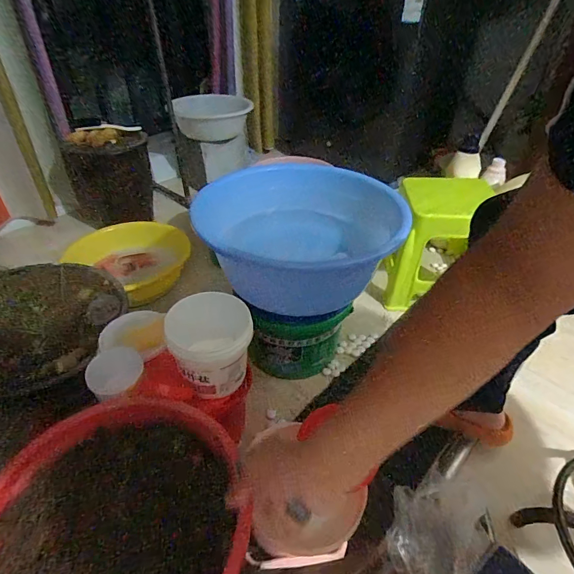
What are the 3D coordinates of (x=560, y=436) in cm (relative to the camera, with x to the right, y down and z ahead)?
(56.7, 31.0, 77.6)

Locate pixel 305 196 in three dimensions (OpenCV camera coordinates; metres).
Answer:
(0.044, -0.218, 0.901)

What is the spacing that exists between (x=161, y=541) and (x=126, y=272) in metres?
0.85

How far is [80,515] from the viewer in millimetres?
442

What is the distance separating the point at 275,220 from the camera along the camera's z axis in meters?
0.91

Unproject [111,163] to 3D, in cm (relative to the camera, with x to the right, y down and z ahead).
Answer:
(-63.3, -44.6, 135.5)

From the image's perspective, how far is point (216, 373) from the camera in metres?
0.55

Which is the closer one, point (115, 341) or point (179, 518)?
point (179, 518)

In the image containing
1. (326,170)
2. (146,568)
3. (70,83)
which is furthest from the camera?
(70,83)

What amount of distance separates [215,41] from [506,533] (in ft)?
5.60

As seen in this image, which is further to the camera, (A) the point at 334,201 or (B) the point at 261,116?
(B) the point at 261,116

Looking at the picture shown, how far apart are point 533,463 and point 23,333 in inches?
39.49

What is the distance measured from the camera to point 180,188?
176.0cm

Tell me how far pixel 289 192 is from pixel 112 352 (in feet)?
1.73

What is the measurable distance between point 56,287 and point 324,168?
65.2 centimetres

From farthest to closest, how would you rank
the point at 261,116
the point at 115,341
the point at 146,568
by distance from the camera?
1. the point at 261,116
2. the point at 115,341
3. the point at 146,568

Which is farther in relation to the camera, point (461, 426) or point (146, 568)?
point (461, 426)

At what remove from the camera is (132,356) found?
0.61m

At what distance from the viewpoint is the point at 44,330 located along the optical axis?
2.361 feet

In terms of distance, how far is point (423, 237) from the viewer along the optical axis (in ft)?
3.01

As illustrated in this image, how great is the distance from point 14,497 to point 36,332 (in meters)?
0.35

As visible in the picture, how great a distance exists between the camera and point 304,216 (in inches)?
35.71

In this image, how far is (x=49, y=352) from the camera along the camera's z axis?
67.8 cm
